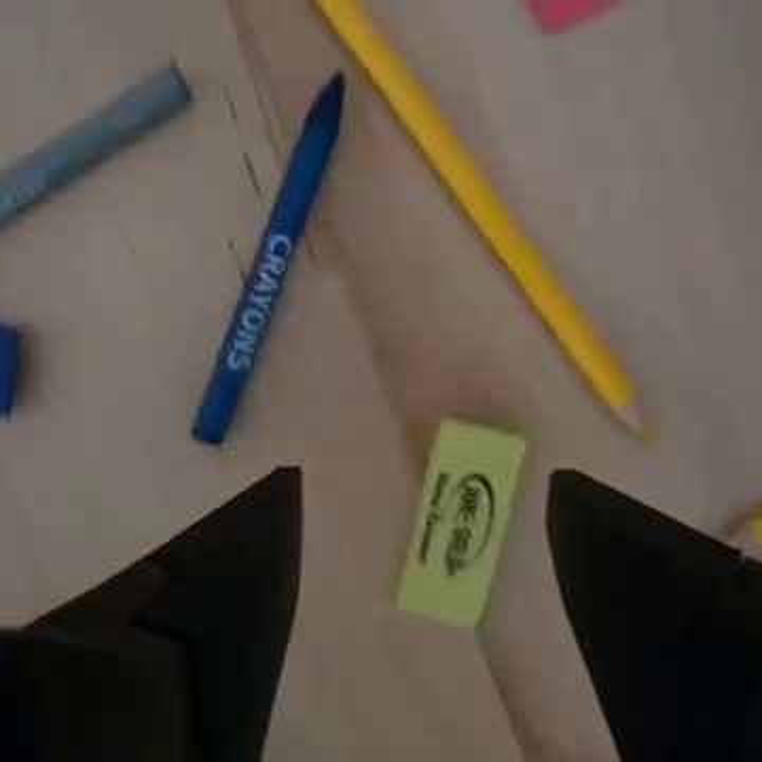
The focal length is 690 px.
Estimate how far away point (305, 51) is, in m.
0.154
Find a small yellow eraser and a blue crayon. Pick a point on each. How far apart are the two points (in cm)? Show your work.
Small yellow eraser: pixel (479, 454), depth ≈ 15.9 cm
Blue crayon: pixel (257, 303), depth ≈ 15.3 cm
Offset in the image plane ≈ 6.1 cm
Depth offset = 15.9 − 15.3 = 0.6 cm
Total distance = √(offset in the image plane² + depth offset²) = √(6.1² + 0.6²) = 6.1 cm
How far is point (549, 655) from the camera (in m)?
0.172
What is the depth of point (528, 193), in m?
0.159
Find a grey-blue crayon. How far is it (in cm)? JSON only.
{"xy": [157, 96], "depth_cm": 15.0}
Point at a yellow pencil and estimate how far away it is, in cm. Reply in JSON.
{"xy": [502, 231], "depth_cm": 15.5}
